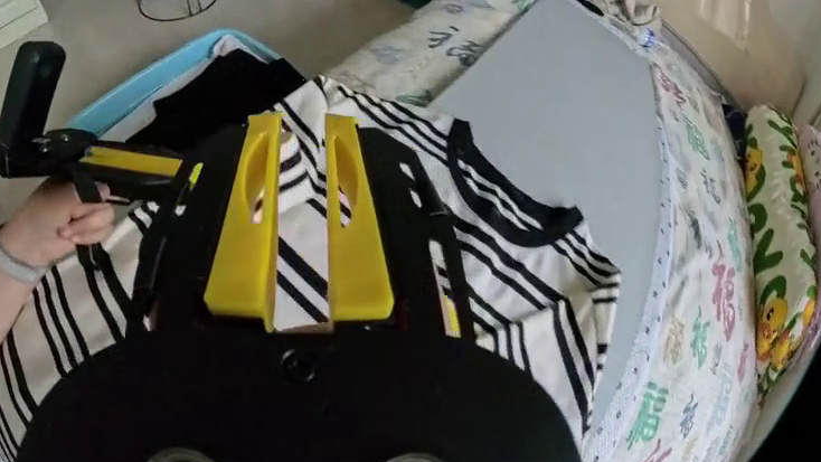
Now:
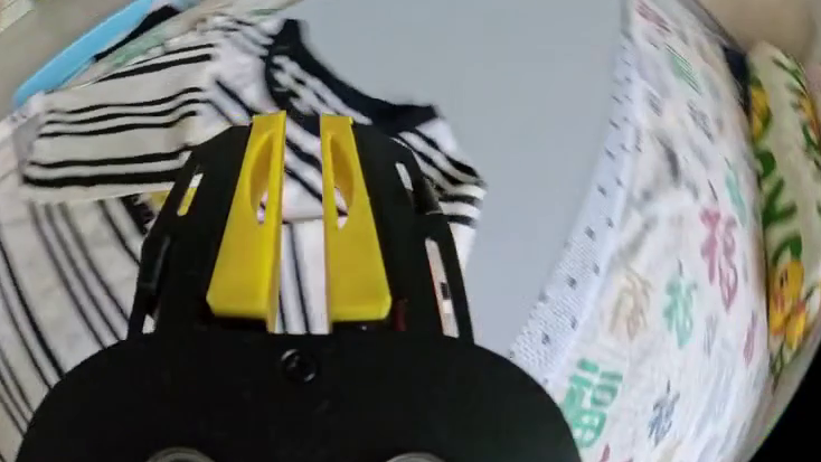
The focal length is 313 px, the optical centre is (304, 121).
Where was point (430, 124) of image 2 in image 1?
[575, 225]
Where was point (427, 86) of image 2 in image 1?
[561, 187]
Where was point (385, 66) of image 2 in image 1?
[531, 169]
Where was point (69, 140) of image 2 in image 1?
hidden
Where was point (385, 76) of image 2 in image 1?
[534, 180]
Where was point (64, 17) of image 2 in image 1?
[83, 35]
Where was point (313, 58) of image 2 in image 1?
[483, 163]
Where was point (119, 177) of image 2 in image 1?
hidden
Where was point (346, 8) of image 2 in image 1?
[484, 103]
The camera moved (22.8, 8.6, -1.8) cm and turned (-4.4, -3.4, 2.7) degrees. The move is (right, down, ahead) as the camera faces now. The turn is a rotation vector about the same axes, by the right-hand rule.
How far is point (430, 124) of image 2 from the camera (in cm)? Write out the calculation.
Match in image 1: (575, 225)
Lens distortion: too large to triangulate
Depth by eye ~ 29.0 cm
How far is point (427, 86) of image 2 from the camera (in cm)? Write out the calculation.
Match in image 1: (561, 187)
Lens distortion: too large to triangulate
Depth by eye ~ 33.5 cm
